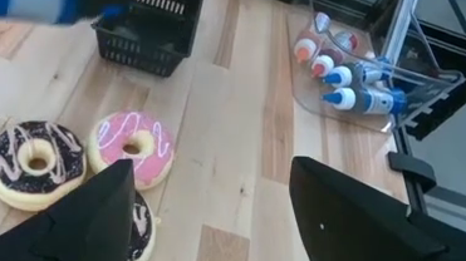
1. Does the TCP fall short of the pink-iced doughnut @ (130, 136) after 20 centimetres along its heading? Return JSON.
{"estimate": true}
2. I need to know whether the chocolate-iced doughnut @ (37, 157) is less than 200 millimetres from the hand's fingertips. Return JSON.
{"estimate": false}
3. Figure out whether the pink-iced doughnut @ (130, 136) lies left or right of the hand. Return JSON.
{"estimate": "left"}
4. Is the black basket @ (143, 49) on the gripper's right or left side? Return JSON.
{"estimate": "left"}
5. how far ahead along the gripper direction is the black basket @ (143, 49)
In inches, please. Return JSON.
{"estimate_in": 13.8}
